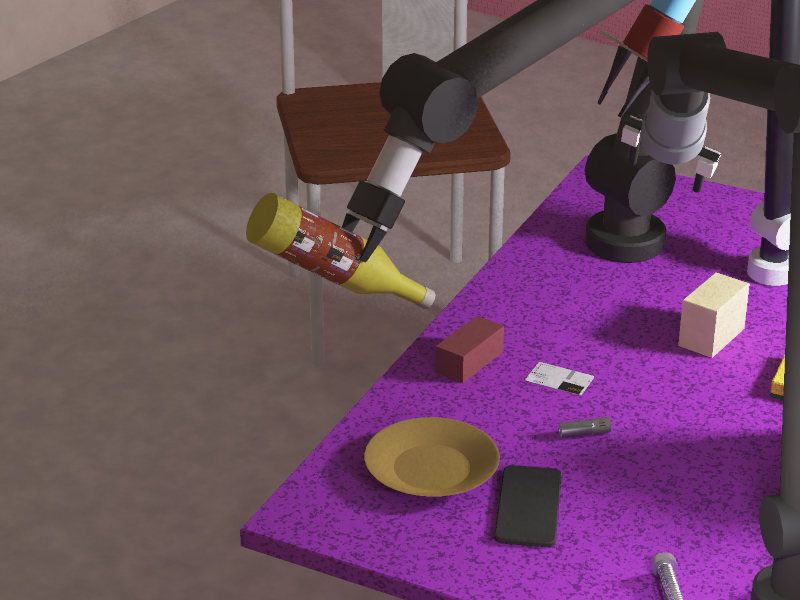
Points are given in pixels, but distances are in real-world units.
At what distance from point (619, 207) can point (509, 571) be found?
821mm

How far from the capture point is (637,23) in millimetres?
2439

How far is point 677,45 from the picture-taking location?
2142 millimetres

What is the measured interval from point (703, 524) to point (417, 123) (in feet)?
2.255

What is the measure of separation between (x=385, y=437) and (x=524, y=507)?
0.745 feet

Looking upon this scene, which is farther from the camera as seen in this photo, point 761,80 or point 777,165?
point 777,165

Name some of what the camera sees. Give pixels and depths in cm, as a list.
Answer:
- phone (528, 506): 228.8 cm
- block (469, 349): 254.0 cm

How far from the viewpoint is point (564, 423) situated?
2.425 metres

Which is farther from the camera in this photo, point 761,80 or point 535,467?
point 535,467

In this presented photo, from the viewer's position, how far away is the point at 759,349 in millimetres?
2625

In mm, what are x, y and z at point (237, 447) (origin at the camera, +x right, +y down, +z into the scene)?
(-322, 292, 3557)

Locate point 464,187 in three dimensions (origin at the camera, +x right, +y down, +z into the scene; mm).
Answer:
(163, -284, 4524)

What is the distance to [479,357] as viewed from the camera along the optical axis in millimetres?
2564

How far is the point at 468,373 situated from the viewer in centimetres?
255.1

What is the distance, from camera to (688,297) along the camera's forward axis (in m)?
2.597

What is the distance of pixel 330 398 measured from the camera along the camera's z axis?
370.7 centimetres

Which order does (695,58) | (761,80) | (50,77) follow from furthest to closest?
(50,77), (695,58), (761,80)

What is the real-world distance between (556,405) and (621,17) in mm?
2948
